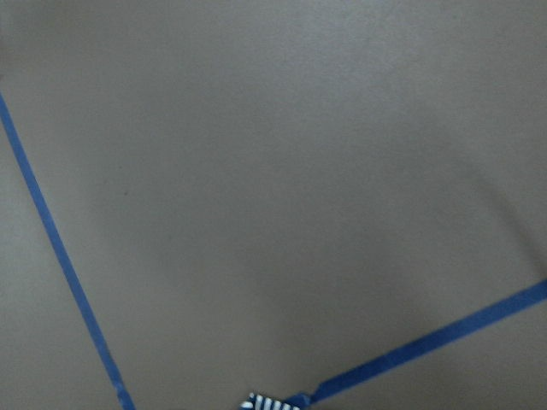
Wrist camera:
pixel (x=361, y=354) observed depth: 9.5 in
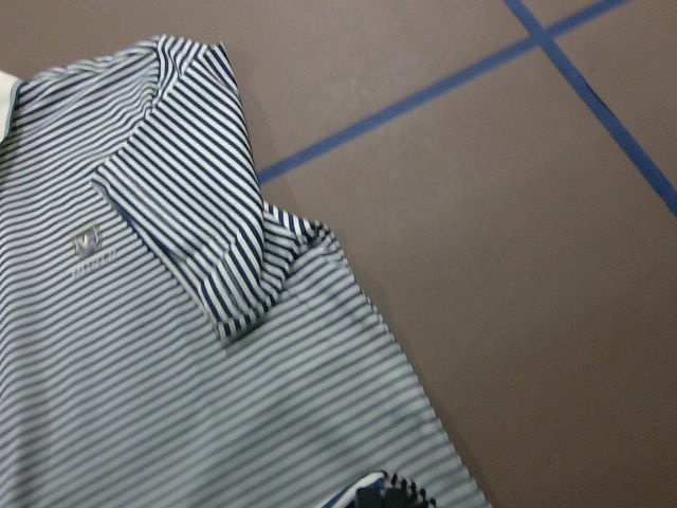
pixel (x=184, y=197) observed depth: 12.7 in
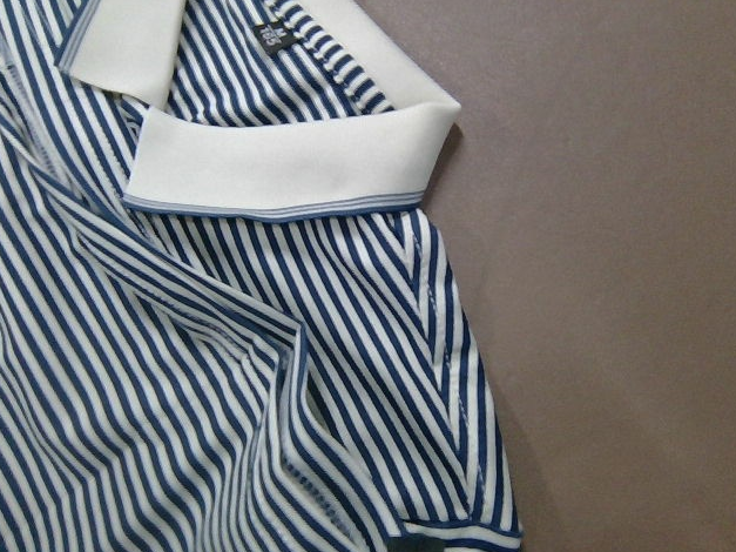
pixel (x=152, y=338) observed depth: 8.1 in
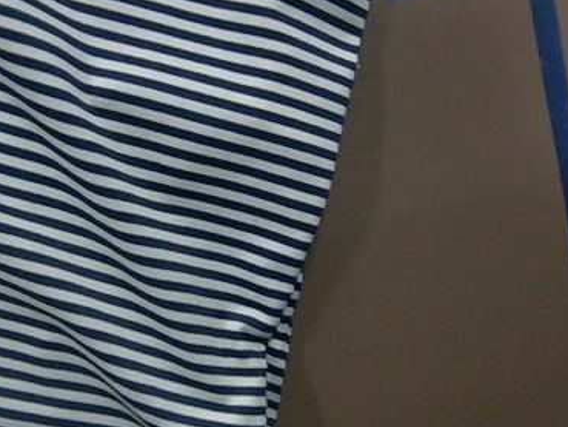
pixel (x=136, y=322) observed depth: 9.3 in
